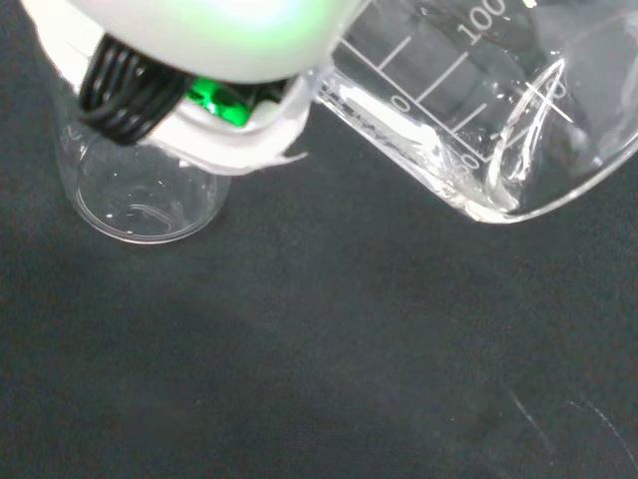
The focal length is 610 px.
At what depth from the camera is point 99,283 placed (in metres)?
0.22

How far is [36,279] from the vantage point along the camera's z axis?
215 millimetres

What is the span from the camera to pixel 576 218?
0.30 metres

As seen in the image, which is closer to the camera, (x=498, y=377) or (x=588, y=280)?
(x=498, y=377)

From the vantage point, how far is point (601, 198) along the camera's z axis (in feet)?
1.02

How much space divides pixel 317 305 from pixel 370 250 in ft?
0.12

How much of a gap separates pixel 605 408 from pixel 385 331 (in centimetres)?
9.9

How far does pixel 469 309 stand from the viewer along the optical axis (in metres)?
0.26

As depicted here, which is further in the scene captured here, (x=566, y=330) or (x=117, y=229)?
(x=566, y=330)

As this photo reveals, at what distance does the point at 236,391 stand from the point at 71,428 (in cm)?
5.4

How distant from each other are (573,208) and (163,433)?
218 millimetres

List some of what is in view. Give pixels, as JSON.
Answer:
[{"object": "held beaker", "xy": [488, 110]}]

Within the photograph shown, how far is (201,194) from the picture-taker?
24.8cm

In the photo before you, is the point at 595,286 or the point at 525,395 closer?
the point at 525,395

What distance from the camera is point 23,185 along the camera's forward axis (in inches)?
9.06

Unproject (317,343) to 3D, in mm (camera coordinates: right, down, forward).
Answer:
(-2, 40, 233)

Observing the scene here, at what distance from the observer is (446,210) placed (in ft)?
0.92

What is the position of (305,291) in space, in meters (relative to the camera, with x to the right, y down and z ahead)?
(-0.007, 0.021, 0.242)
